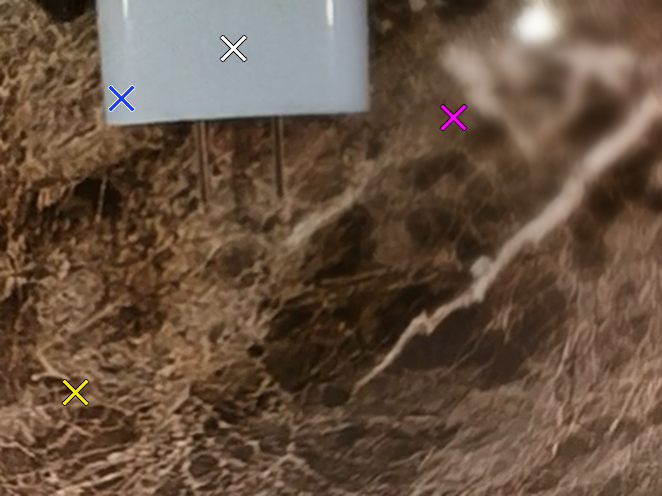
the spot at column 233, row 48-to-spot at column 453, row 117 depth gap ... 3.4 cm
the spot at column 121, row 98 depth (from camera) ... 8.4 cm
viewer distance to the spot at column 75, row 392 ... 12.3 cm
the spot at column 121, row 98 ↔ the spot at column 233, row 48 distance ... 1.8 cm
